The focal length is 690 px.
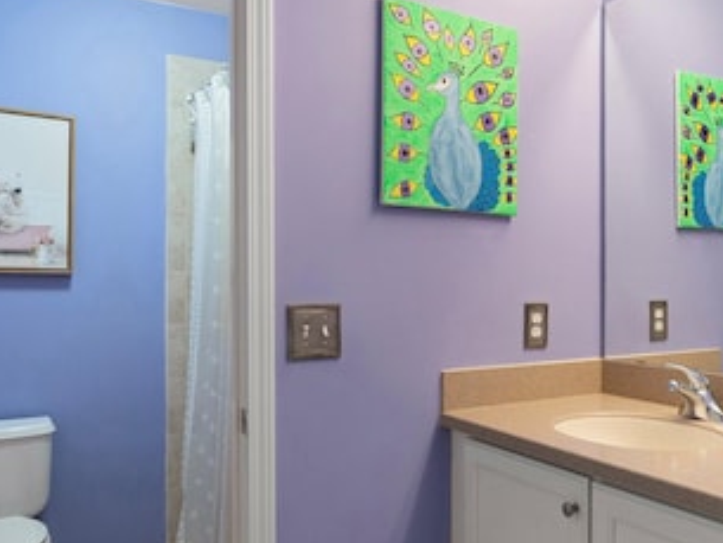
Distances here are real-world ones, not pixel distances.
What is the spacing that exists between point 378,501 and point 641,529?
67 cm

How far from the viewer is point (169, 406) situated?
2.99m

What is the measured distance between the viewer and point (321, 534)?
61.4 inches

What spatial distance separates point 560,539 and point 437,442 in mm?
447

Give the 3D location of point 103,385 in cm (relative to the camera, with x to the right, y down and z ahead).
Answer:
(-98, 45, 289)

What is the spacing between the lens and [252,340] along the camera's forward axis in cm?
150

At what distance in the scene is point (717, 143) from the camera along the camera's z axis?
5.57ft

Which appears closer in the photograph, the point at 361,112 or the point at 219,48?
the point at 361,112

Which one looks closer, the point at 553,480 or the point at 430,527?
the point at 553,480

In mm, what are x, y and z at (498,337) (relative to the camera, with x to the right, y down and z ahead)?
(364, 174, 1757)

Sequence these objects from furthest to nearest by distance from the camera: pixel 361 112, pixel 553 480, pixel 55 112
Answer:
pixel 55 112 → pixel 361 112 → pixel 553 480

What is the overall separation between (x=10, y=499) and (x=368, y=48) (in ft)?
6.56

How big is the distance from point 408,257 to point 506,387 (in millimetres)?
432

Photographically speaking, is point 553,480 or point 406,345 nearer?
point 553,480

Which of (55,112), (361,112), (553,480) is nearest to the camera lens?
(553,480)

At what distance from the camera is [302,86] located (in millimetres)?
1568

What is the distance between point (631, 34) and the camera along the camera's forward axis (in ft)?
6.06

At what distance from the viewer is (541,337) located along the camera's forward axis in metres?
1.81

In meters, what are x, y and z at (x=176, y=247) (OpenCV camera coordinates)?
(-0.73, -0.09, 3.00)

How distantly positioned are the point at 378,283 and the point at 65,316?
5.46 ft

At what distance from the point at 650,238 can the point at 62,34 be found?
229 cm

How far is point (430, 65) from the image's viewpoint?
5.46 ft

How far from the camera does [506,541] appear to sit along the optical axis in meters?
1.45
